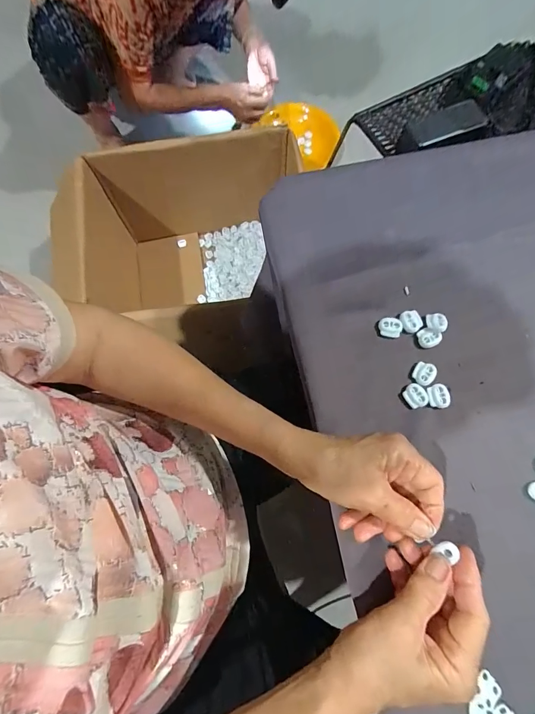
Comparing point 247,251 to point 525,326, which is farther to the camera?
point 247,251

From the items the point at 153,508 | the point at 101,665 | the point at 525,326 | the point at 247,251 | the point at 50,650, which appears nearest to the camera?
the point at 50,650

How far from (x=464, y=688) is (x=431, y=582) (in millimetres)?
55

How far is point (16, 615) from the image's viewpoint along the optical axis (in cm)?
17.9

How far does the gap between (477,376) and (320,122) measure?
3.465 feet

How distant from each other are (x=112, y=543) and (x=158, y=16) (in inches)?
37.70

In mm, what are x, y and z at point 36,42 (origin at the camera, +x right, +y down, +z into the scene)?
(-439, -595, 707)

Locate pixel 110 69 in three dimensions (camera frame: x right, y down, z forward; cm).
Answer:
(-39.1, -71.4, 93.1)

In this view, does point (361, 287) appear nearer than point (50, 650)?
No

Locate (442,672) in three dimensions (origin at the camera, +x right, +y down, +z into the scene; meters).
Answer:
(0.106, 0.191, 0.216)

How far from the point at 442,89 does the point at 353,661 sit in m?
0.858

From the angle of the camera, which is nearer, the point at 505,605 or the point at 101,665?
the point at 101,665

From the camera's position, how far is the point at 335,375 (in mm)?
365

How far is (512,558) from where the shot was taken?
29.8 centimetres

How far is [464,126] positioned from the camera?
601 mm

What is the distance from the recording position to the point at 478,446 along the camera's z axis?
0.326 metres

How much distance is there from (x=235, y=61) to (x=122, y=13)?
0.470 meters

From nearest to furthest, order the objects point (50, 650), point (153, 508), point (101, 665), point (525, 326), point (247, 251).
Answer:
1. point (50, 650)
2. point (101, 665)
3. point (153, 508)
4. point (525, 326)
5. point (247, 251)

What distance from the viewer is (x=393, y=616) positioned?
229mm

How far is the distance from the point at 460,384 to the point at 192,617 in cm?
29.9

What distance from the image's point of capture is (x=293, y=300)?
14.64 inches

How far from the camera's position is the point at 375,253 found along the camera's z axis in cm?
37.8

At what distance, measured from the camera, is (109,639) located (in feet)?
0.737
